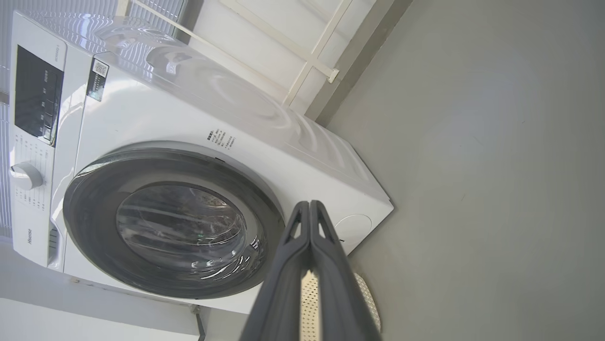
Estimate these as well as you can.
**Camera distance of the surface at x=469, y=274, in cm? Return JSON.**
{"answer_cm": 40.3}

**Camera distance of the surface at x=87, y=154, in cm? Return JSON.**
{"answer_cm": 39.7}

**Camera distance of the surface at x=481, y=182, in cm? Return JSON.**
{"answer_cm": 44.8}

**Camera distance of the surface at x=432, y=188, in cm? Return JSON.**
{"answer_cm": 54.4}

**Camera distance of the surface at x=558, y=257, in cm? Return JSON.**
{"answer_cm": 30.6}

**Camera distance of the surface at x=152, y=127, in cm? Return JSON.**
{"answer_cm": 39.6}

